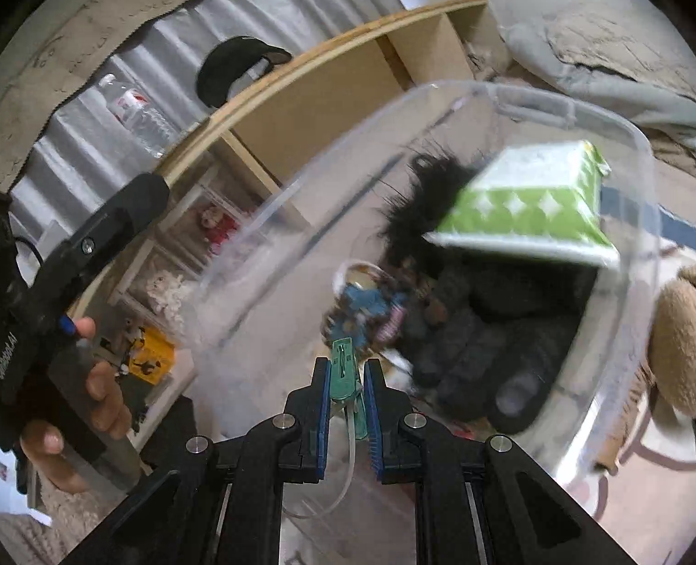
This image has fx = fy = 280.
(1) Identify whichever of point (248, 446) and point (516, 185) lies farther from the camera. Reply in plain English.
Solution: Probably point (516, 185).
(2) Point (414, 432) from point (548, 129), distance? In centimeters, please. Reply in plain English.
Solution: Estimated: 32.7 centimetres.
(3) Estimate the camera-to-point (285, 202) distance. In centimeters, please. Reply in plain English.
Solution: Roughly 22.9 centimetres from the viewpoint.
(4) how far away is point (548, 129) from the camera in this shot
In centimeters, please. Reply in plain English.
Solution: Looks like 21.7 centimetres.
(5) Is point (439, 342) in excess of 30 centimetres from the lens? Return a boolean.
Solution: false
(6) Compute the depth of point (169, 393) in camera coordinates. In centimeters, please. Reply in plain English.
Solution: Its depth is about 48.3 centimetres.
